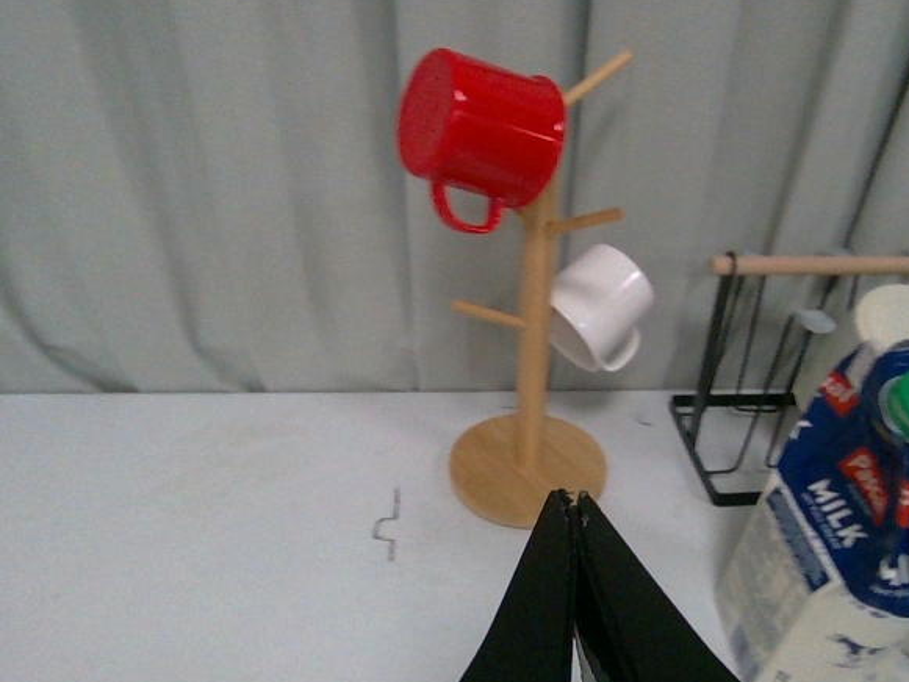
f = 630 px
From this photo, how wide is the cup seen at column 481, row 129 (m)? roughly 0.089 metres
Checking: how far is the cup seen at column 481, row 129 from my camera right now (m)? About 0.313 metres from the camera.
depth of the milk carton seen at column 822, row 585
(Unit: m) The camera is 0.297 metres from the milk carton seen at column 822, row 585.
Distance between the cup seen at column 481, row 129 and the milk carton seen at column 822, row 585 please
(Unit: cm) 27.8 centimetres or so.
